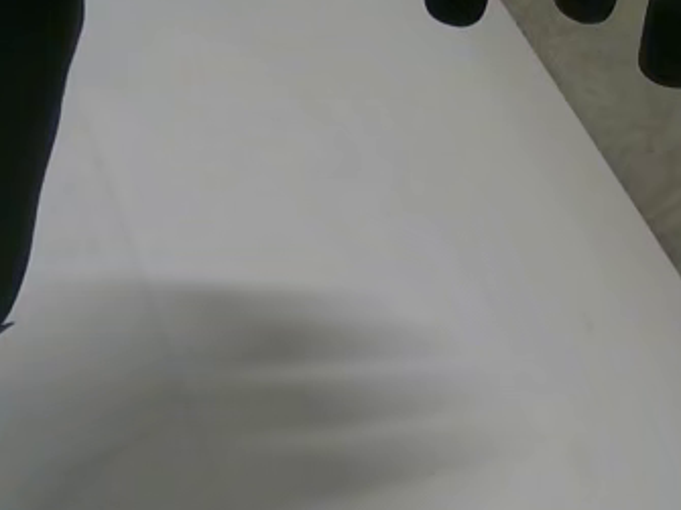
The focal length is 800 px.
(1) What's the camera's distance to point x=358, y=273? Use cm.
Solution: About 32.2cm
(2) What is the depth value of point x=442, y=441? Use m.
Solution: About 0.290m
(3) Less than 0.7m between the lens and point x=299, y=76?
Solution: Yep
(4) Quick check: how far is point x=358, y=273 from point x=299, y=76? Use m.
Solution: About 0.121m
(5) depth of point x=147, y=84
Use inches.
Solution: About 12.1in
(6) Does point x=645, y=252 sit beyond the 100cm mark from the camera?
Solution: Nope
